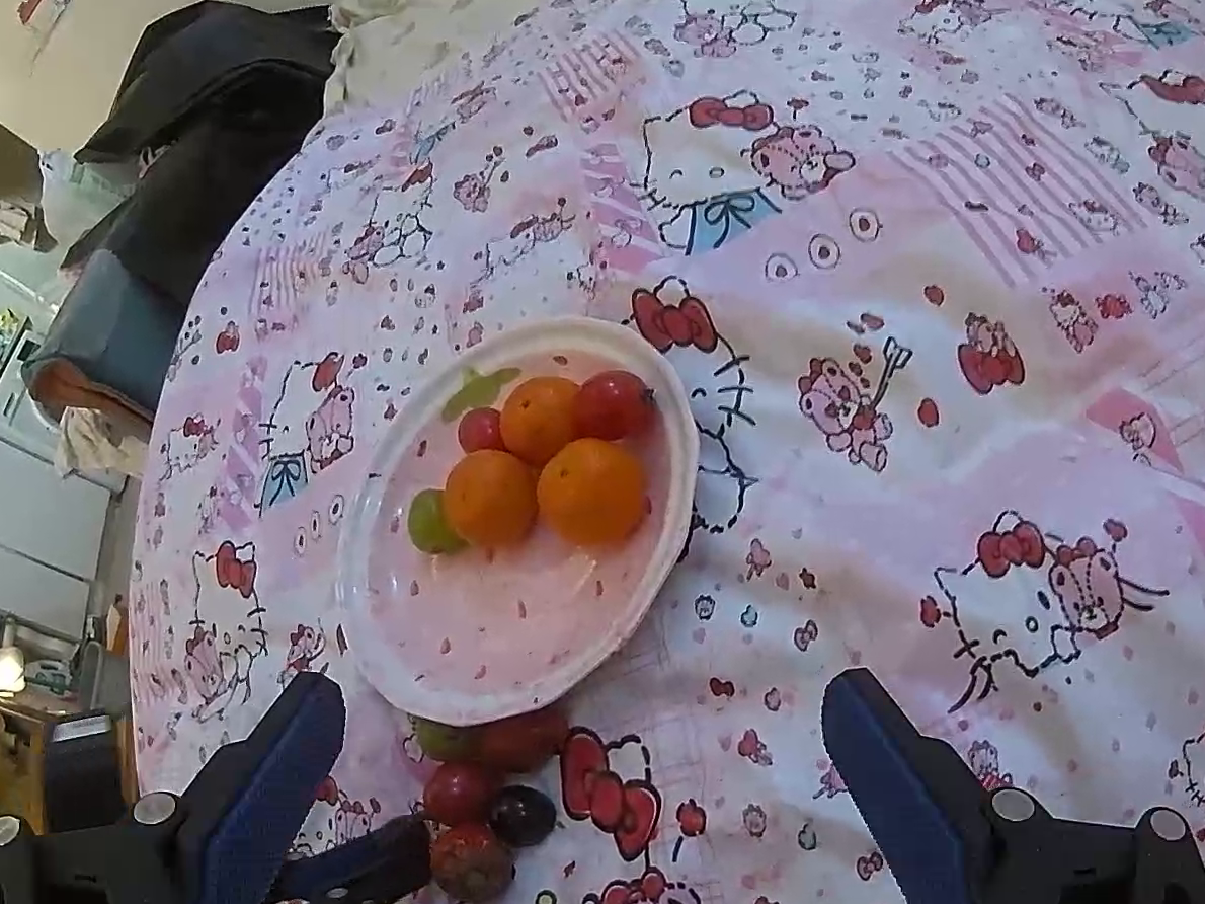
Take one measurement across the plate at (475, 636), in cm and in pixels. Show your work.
Physical span ≈ 19.4 cm
Edge pixels: (435, 720), (604, 322)
Span in the image = √((604 − 435)² + (720 − 322)²) = 432 px
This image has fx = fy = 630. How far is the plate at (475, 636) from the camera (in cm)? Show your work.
Depth = focal length × physical span / span in the image = 630 × 19.4 / 432 = 28.3 cm
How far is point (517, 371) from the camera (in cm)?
32.3
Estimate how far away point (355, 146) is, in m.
0.624
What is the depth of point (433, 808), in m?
0.235
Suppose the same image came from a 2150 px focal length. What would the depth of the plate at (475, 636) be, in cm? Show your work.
Depth = focal length × physical span / span in the image = 2150 × 19.4 / 432 = 96.6 cm
